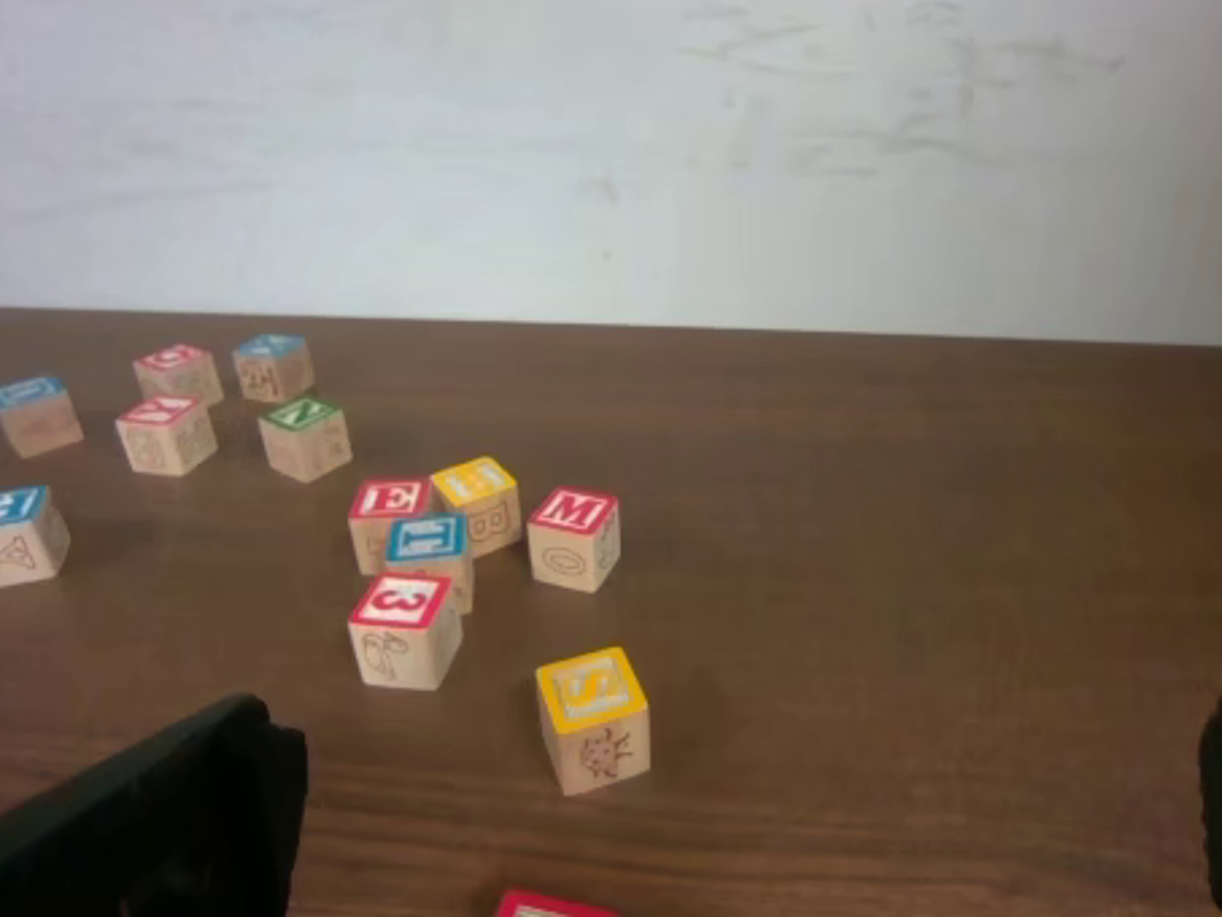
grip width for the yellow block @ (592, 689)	3 cm
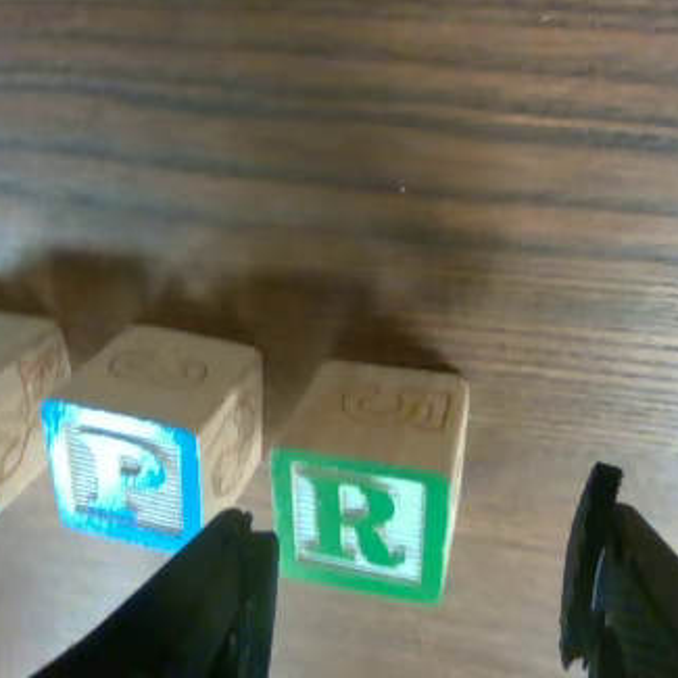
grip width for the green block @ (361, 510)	3 cm
